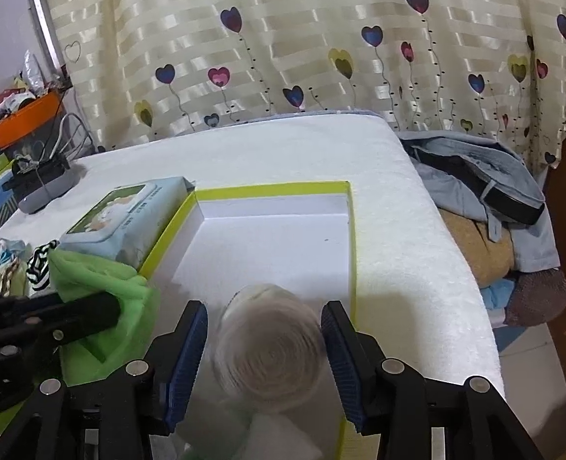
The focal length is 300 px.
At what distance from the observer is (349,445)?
0.12m

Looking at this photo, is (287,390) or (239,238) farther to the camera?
(239,238)

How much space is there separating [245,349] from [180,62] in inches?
26.39

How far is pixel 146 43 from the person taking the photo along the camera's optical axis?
53.3 centimetres

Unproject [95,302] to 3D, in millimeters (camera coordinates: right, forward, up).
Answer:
(-87, 120, -34)

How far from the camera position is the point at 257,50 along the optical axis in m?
0.58

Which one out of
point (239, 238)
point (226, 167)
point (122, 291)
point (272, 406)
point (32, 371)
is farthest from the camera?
point (226, 167)

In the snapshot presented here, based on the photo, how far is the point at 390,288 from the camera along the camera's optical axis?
20.2 centimetres

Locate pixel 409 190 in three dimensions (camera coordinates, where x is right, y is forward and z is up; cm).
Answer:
(12.9, 28.9, 4.0)

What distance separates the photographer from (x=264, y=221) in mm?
281

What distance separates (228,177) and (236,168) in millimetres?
22

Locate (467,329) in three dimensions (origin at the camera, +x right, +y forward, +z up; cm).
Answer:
(12.0, 16.2, -6.3)

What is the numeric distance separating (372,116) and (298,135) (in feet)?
0.44

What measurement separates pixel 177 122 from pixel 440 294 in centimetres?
66.3

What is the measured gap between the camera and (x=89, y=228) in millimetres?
206

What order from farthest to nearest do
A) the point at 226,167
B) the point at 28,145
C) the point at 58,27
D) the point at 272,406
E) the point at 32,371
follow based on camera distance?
1. the point at 28,145
2. the point at 58,27
3. the point at 226,167
4. the point at 272,406
5. the point at 32,371

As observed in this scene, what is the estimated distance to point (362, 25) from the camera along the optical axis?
1.672ft

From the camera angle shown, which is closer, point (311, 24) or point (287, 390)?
point (287, 390)

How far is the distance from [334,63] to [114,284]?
64.6 cm

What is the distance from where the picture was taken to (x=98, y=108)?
0.57m

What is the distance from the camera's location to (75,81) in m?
0.52

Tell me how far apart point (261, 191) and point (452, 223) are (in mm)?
381

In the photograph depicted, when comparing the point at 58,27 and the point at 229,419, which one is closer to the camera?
the point at 229,419
